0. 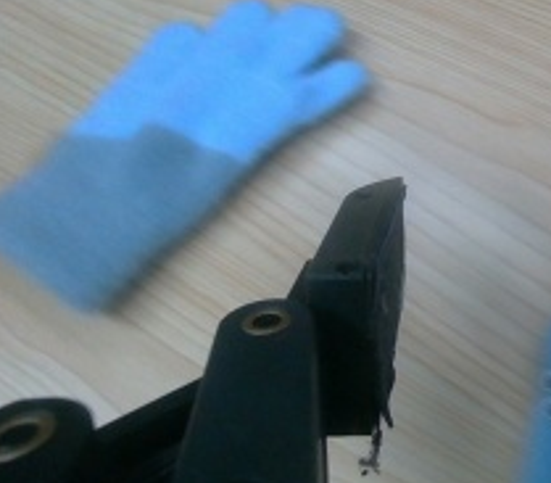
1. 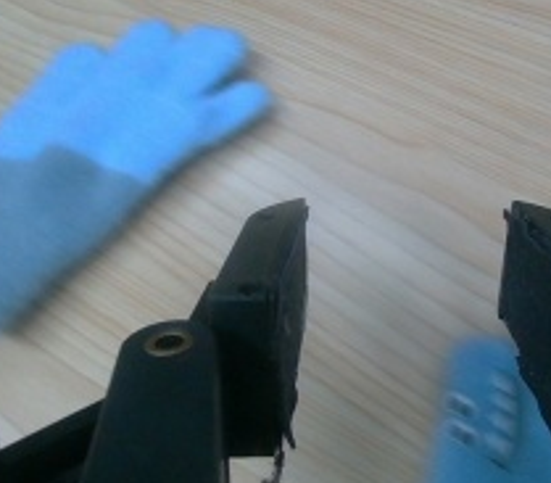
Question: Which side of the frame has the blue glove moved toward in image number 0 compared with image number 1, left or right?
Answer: right

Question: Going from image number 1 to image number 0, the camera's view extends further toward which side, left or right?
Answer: left

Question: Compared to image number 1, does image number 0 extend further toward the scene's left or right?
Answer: left

